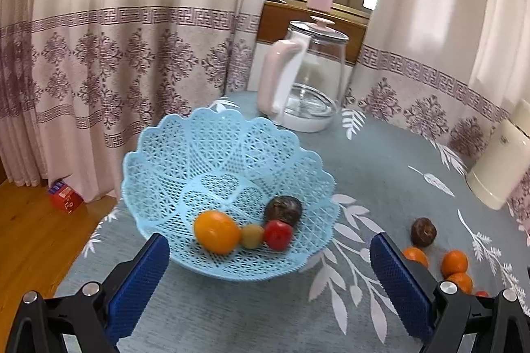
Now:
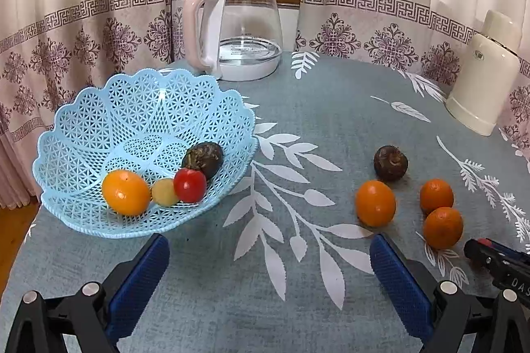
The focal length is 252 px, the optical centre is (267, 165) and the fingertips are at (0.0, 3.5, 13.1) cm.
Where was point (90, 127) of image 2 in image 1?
[170, 154]
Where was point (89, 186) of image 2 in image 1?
[170, 216]
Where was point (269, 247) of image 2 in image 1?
[335, 292]
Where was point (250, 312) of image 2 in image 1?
[322, 343]
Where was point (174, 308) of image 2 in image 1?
[262, 339]
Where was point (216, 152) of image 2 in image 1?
[298, 207]
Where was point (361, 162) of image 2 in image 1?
[401, 229]
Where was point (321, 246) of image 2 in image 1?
[372, 295]
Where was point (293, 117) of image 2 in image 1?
[350, 180]
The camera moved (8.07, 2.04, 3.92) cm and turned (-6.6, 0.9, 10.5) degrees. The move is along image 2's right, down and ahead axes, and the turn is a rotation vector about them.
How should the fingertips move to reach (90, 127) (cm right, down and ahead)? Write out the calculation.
Match in image 1: (170, 154)
Lens distortion: too large to triangulate
Depth by eye ≈ 23.3 cm
Right of the camera ≈ -20.2 cm
Down from the camera ≈ -4.3 cm
Offset = (right, down, depth) - fingertips = (-20.2, -4.3, 23.3) - (0.0, 3.5, 13.1) = (-20.2, -7.8, 10.2) cm
If I closed now, would that point be between the fingertips? no
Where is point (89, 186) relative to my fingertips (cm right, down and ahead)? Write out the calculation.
Match in image 1: (170, 216)
Lens distortion: too large to triangulate
Depth by eye ≈ 20.2 cm
Right of the camera ≈ -17.5 cm
Down from the camera ≈ 2.1 cm
Offset = (right, down, depth) - fingertips = (-17.5, 2.1, 20.2) - (0.0, 3.5, 13.1) = (-17.5, -1.4, 7.1) cm
If I closed now, would that point be between the fingertips? no
